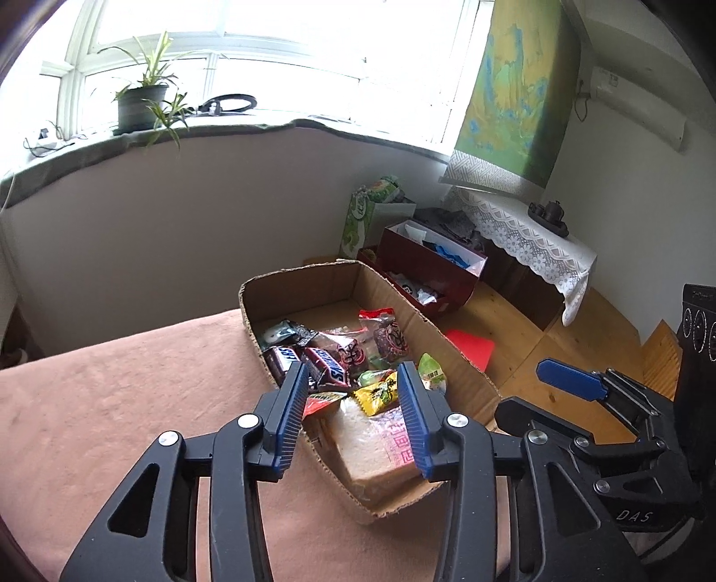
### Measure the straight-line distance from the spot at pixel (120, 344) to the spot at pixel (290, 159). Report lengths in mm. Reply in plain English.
The direct distance between the spot at pixel (120, 344) and the spot at pixel (290, 159) works out to 610 mm.

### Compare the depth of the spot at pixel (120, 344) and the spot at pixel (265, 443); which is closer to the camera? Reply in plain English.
Of the spot at pixel (120, 344) and the spot at pixel (265, 443), the one in front from the camera's view is the spot at pixel (265, 443).

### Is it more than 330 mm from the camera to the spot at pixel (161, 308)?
yes

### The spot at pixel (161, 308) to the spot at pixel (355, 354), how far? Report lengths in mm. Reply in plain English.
The actual distance between the spot at pixel (161, 308) and the spot at pixel (355, 354) is close to 700 mm.

